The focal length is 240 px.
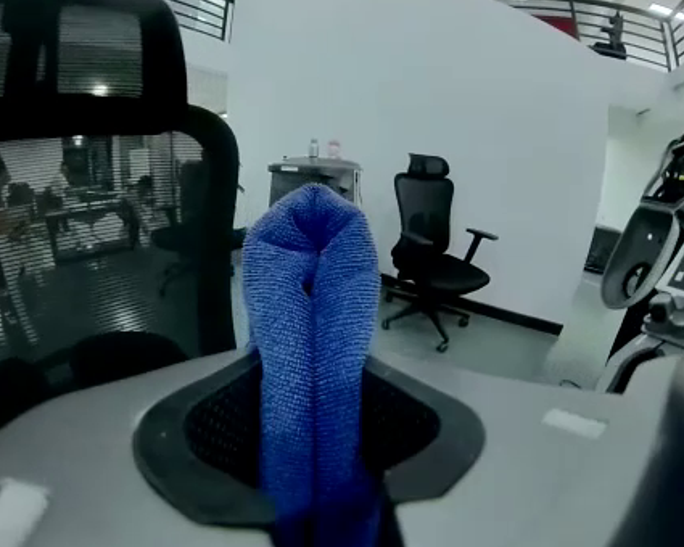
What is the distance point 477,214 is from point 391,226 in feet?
2.19

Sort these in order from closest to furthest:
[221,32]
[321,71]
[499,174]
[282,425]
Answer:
[282,425]
[499,174]
[321,71]
[221,32]

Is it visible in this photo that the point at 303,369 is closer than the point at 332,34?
Yes

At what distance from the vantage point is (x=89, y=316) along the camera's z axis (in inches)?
6.59

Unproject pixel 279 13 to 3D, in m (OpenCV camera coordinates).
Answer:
(-0.588, -2.838, 1.678)

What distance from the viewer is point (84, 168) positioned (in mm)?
140

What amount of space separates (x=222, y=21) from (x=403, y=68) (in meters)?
2.91

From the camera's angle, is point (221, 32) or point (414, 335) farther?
point (221, 32)

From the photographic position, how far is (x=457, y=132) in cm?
152.6

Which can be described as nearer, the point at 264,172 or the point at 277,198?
the point at 277,198

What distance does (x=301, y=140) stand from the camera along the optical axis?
2109mm

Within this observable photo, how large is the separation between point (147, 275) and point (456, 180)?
6.295 ft

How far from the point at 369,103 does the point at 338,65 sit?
1.670 ft

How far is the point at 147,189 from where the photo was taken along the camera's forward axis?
0.19 metres

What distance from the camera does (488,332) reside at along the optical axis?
1.68 meters

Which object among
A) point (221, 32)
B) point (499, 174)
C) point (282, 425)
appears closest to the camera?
point (282, 425)

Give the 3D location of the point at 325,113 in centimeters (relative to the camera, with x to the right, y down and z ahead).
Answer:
(-11.1, -145.4, 190.7)

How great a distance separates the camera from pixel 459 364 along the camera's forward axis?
1394 mm

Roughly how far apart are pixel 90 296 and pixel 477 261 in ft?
6.77

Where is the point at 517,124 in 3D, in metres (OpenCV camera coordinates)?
(1.258, -0.957, 1.324)

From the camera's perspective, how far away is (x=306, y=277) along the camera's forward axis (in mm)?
102

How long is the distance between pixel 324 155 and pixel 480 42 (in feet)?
4.89

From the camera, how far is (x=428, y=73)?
1.44m
